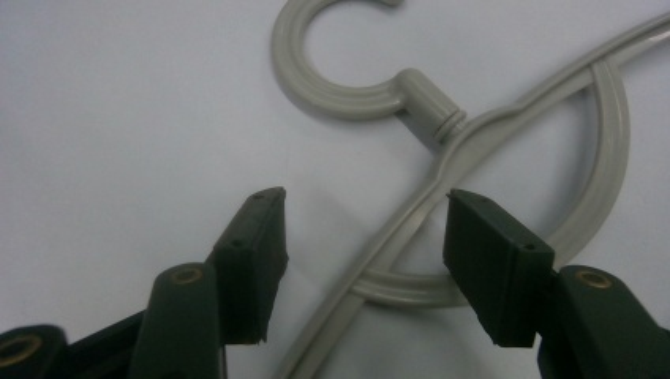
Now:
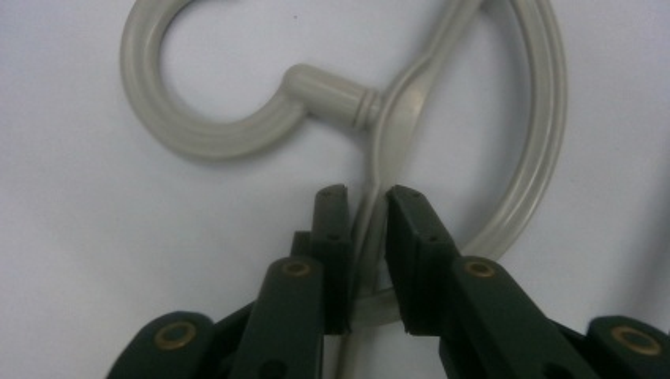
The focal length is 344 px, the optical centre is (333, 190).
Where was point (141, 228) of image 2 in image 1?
hidden
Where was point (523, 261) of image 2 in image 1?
hidden
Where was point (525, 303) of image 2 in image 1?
on the gripper
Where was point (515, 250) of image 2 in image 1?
hidden
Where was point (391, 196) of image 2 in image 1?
on the gripper
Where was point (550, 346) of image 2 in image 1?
on the gripper
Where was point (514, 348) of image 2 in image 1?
on the gripper
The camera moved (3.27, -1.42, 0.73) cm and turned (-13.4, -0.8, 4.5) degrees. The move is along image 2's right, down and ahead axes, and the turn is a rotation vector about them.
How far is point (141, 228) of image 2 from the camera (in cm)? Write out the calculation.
In image 1: hidden, so can't triangulate
Estimated depth ≈ 10.8 cm
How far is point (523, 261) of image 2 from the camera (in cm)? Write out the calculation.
In image 1: hidden, so can't triangulate
Estimated depth ≈ 10.5 cm
